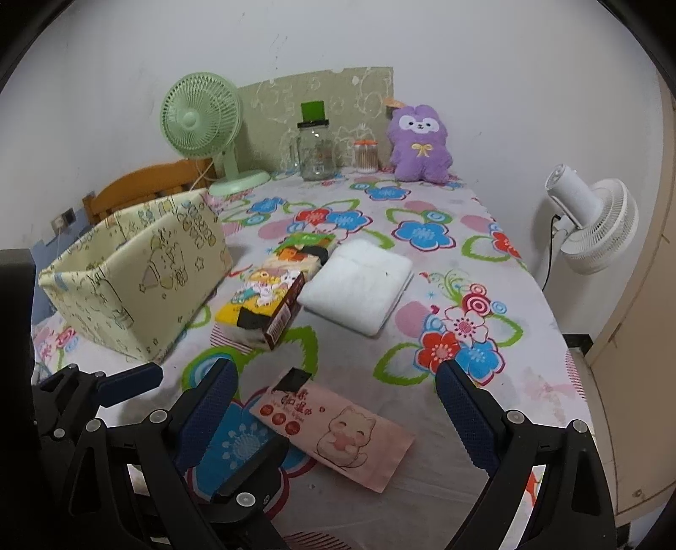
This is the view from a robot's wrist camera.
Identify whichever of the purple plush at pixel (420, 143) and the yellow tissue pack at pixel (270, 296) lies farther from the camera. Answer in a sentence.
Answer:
Of the purple plush at pixel (420, 143) and the yellow tissue pack at pixel (270, 296), the one with the larger depth is the purple plush.
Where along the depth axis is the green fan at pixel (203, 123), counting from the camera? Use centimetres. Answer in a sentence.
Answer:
Relative to the camera, the green fan at pixel (203, 123) sits at a depth of 41.8 cm.
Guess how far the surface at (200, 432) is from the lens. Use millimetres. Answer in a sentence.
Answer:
Measured from the camera, the surface at (200, 432) is 73 mm away.
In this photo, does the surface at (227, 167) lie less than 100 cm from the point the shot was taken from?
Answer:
Yes.
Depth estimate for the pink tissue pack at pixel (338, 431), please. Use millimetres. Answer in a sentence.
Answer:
Measured from the camera, the pink tissue pack at pixel (338, 431) is 125 mm away.
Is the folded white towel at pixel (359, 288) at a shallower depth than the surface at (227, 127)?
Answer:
Yes.
